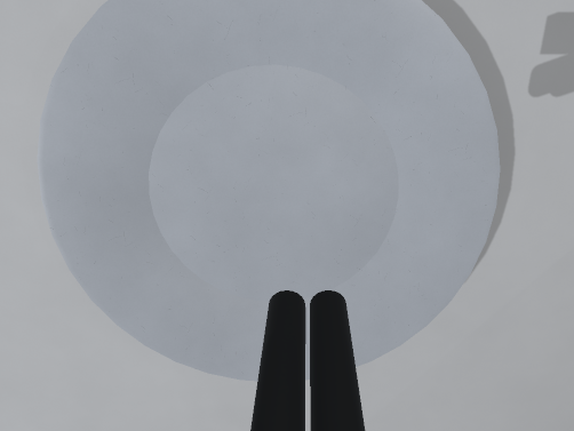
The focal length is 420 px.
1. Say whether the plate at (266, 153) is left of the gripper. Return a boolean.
True
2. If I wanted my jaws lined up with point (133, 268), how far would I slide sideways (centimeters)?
10.3 cm left.
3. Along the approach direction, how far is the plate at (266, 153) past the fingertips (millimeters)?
138 mm.
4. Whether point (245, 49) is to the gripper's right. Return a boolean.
False
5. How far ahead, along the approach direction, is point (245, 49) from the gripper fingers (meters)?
0.136 m.
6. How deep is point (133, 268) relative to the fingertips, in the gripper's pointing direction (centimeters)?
12.8 cm.
